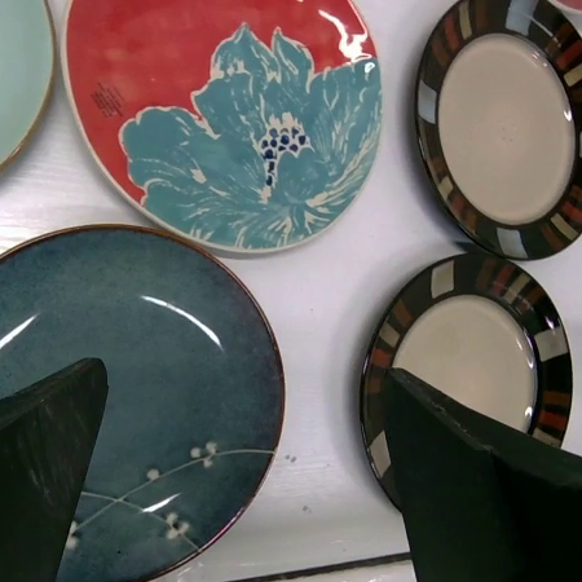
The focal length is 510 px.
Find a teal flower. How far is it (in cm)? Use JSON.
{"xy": [256, 171], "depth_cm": 33.8}
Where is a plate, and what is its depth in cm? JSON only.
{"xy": [124, 296], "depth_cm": 30.5}
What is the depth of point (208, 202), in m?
0.320
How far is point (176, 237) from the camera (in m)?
0.303
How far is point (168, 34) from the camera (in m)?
0.310
